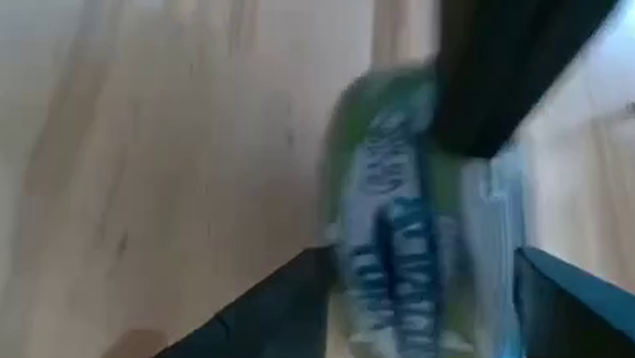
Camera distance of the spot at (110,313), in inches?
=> 5.4 in
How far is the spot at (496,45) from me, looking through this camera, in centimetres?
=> 8.8 cm
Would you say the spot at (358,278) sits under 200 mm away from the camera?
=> yes
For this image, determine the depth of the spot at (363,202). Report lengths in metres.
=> 0.109 m
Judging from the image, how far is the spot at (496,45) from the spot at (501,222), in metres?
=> 0.034 m
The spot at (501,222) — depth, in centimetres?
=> 10.2 cm
